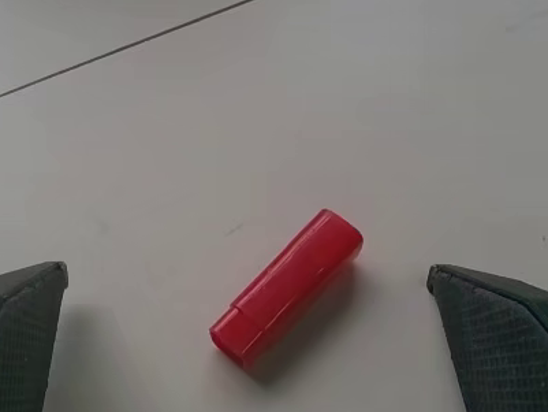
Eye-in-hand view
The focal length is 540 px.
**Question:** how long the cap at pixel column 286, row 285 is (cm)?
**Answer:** Approximately 3 cm.

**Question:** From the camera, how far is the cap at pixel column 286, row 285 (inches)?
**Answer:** Roughly 4 in from the viewpoint.

